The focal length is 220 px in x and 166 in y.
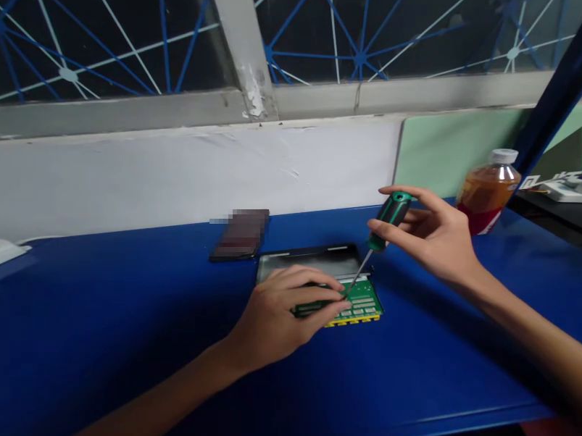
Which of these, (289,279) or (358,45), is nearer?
(289,279)

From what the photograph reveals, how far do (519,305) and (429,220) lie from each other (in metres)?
0.113

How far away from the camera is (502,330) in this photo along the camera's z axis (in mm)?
179

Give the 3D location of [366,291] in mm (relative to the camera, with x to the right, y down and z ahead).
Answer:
(97, 121, 282)

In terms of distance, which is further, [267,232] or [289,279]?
[267,232]

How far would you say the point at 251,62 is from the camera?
0.336 meters

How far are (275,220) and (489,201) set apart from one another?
1.250 feet

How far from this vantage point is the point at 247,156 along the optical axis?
0.395m

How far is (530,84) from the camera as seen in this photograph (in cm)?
37.4

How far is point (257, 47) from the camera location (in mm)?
318

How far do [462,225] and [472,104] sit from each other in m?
0.467

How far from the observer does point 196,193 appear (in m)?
0.451

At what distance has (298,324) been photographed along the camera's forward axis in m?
0.212

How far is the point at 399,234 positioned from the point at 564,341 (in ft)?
0.522

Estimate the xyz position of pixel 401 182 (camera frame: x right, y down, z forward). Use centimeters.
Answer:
(23.0, -9.7, 42.8)

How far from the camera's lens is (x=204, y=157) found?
1.299ft

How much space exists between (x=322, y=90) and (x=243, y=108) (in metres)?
0.158

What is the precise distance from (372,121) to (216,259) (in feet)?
1.328

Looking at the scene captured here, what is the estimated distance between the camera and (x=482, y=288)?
0.175m

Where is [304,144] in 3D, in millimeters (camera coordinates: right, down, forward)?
(25, -170, 378)
